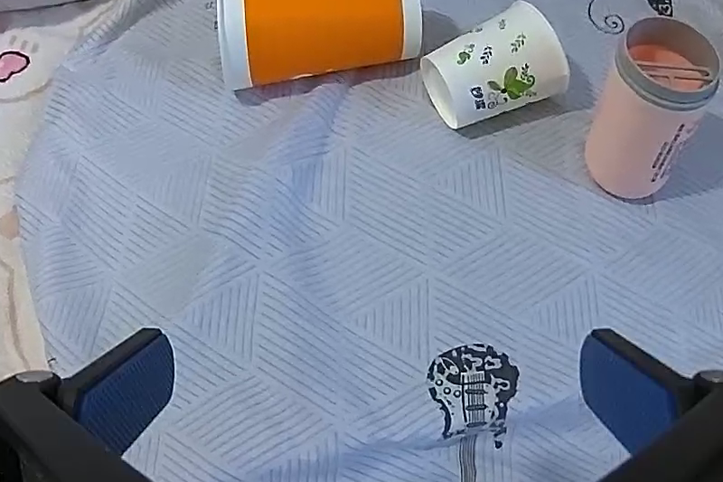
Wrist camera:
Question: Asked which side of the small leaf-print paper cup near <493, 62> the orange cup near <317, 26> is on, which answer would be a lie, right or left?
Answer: right

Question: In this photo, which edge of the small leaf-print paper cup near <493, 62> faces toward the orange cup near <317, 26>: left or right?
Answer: left

